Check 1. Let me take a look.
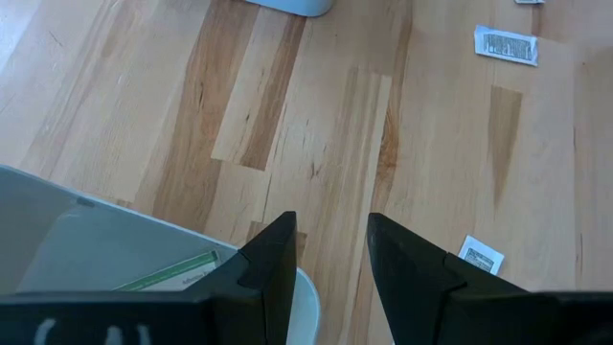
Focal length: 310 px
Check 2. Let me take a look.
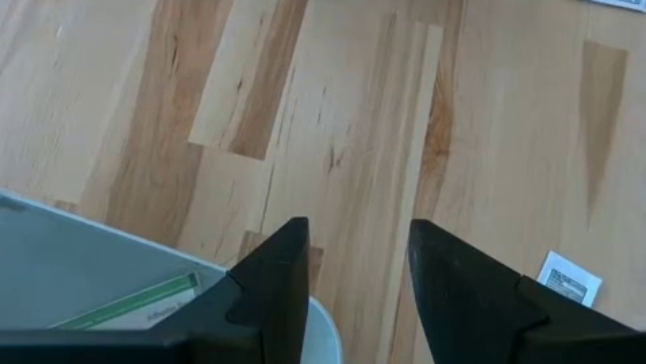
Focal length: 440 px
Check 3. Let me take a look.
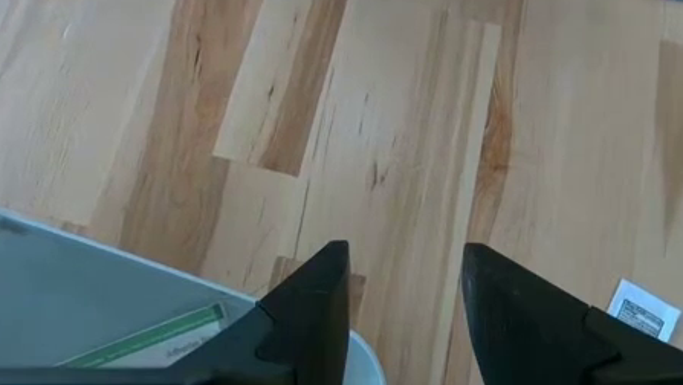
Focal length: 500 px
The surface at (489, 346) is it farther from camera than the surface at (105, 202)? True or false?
False.
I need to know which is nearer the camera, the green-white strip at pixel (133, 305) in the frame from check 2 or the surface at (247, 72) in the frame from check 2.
Should be the green-white strip at pixel (133, 305) in the frame from check 2.
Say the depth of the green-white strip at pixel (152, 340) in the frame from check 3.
It's about 22.5 cm away.
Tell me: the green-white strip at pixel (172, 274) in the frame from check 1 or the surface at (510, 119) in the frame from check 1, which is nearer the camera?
The green-white strip at pixel (172, 274) in the frame from check 1 is closer.
